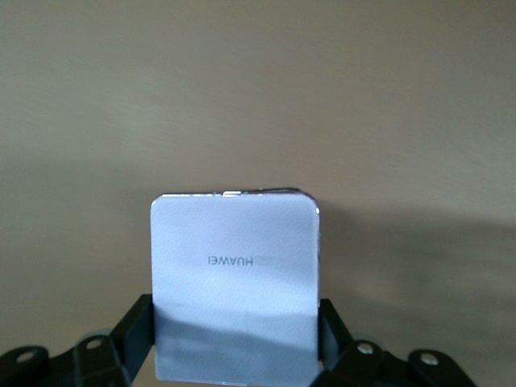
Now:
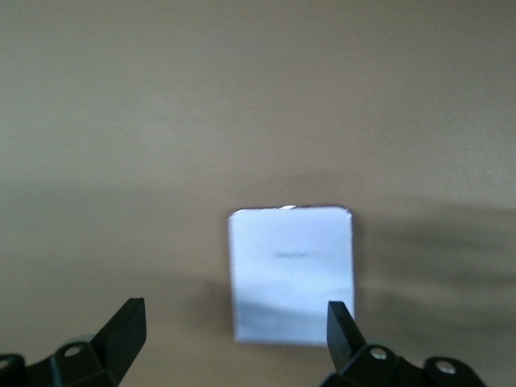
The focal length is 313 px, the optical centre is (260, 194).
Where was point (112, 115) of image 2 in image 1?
[102, 95]
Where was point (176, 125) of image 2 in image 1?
[179, 112]
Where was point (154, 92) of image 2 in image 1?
[154, 72]
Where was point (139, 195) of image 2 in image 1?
[130, 190]
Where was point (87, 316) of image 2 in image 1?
[63, 326]
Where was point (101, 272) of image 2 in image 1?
[81, 276]
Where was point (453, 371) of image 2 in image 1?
on the gripper
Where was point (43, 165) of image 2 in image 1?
[13, 149]
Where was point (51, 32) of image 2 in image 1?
out of view
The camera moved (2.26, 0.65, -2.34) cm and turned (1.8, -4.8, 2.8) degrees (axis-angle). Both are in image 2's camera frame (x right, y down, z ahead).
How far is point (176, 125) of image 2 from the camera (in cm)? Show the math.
Same point in image 1: (179, 112)
Lens distortion: small
Without the rotation = (179, 112) rotated by (-1.8, 4.8, -2.8) degrees = (203, 127)
Parallax in x = 203 - 176 = 27 px
Pixels from centre = 203 - 260 = -57 px
Depth = (focal length * move right - pixels from centre * move ahead) / parallax = (313 * 2.26 - (-57) * (-2.34)) / 27 = (707.38 - 133.38) / 27 = 574 / 27 = 21.3 cm
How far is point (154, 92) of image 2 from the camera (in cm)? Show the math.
Same point in image 1: (154, 72)
Lens distortion: small
Without the rotation = (154, 72) rotated by (-1.8, 4.8, -2.8) degrees = (178, 91)
Parallax in x = 178 - 154 = 24 px
Pixels from centre = 178 - 260 = -82 px
Depth = (focal length * move right - pixels from centre * move ahead) / parallax = (313 * 2.26 - (-82) * (-2.34)) / 24 = (707.38 - 191.88) / 24 = 515.5 / 24 = 21.5 cm
